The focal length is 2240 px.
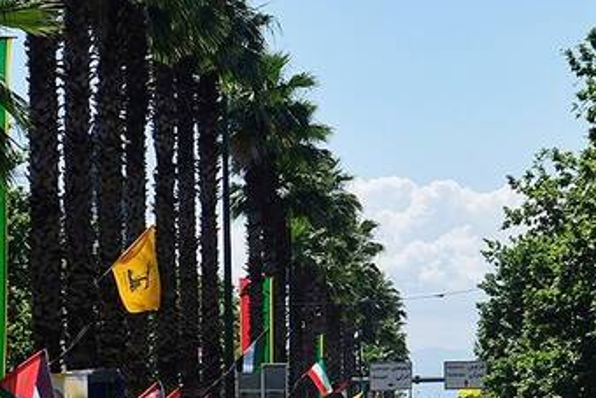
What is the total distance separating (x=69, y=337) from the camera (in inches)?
1218

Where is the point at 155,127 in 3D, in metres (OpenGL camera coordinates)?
(-2.68, 1.35, -42.42)

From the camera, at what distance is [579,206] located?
6458 centimetres

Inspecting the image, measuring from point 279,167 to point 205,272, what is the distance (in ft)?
57.6

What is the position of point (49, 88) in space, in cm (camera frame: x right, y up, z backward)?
(-317, 141, -2901)

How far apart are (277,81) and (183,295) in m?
17.9

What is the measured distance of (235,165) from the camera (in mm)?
61295

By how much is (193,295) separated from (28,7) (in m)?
22.9

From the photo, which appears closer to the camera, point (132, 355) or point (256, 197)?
point (132, 355)

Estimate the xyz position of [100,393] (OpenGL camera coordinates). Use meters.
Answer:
(-2.66, -2.63, -30.41)

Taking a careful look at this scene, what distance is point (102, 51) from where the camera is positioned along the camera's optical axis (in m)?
33.4

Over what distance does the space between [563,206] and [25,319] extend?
695 inches

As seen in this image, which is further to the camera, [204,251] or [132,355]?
[204,251]

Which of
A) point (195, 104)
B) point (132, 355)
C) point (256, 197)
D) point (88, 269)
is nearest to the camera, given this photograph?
point (88, 269)

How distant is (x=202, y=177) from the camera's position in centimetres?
4699

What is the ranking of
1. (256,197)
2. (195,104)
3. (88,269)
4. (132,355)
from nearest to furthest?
(88,269) < (132,355) < (195,104) < (256,197)

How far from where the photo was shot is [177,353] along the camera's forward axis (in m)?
42.7

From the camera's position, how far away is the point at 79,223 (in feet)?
99.3

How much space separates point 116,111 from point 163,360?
10.1m

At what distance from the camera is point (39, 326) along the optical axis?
94.6 feet

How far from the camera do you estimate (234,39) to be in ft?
157

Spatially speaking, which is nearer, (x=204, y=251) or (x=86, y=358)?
(x=86, y=358)

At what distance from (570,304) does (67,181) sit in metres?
39.4
